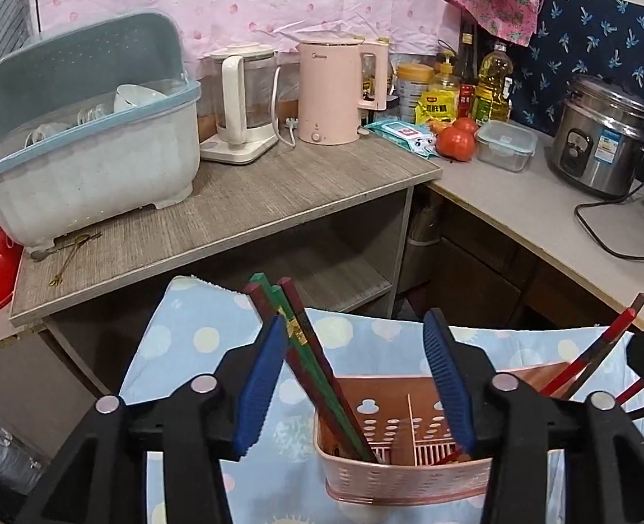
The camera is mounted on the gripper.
- In terms of depth, which comes first from the camera: the spot at (249, 262) or the blue cloth seen at (196, 351)?
- The blue cloth seen at (196, 351)
- Camera distance of the chopsticks seen at (322, 367)?
- 8.1 inches
- At what distance from the camera does the spot at (360, 90) appear?
- 26.5 inches
- What is the true 3D distance from the blue cloth seen at (196, 351) to the spot at (249, 262)?
- 22.3 inches
- depth of the spot at (349, 397)
- 9.2 inches
- Find the depth of the spot at (349, 338).
- 15.5 inches
